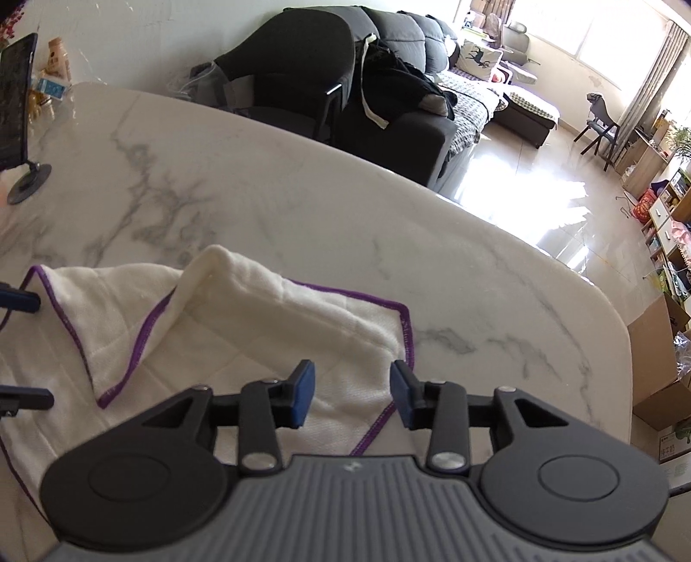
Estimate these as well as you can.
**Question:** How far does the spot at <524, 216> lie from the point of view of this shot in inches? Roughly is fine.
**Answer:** Approximately 68 inches.

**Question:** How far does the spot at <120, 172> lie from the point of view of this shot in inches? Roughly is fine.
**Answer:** Approximately 11 inches.

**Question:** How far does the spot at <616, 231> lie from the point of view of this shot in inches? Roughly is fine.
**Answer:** Approximately 78 inches.

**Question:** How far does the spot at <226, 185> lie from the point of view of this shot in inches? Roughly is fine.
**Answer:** Approximately 11 inches.

